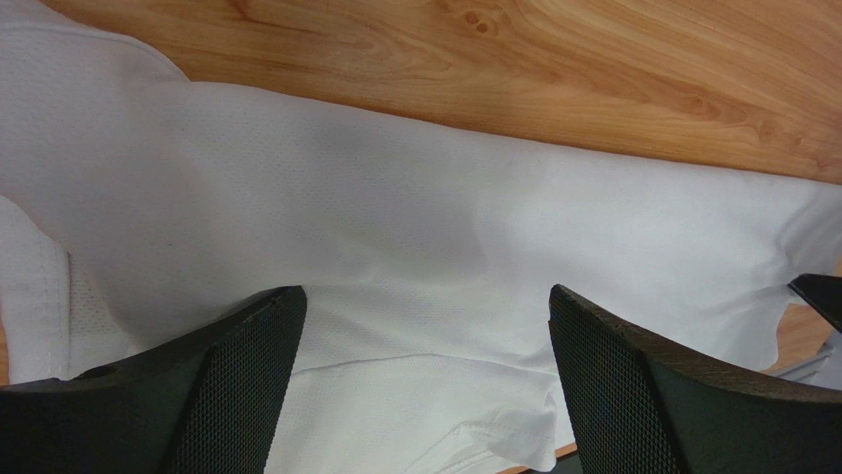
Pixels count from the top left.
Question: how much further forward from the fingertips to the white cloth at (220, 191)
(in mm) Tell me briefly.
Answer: About 8 mm along the axis.

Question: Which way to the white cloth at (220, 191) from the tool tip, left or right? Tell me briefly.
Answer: The answer is left.

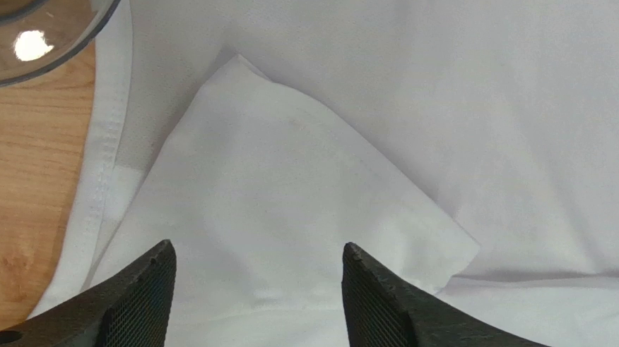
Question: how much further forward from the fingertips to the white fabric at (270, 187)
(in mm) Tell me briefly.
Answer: About 70 mm along the axis.

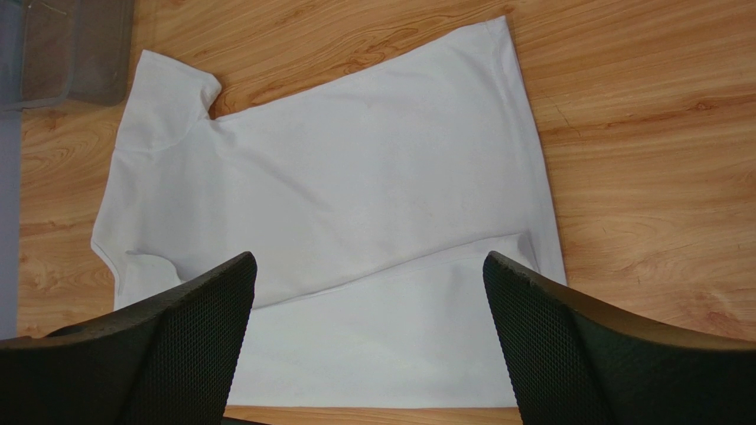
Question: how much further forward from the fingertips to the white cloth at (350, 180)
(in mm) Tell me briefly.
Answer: About 180 mm along the axis.

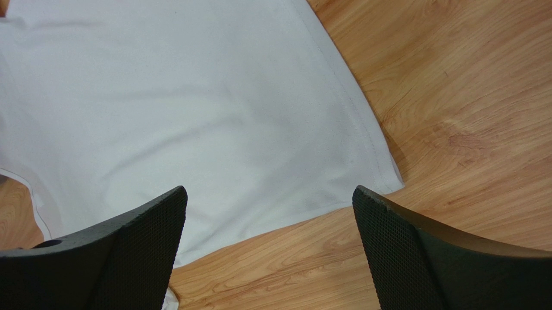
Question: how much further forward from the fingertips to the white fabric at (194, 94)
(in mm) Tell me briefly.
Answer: About 151 mm along the axis.

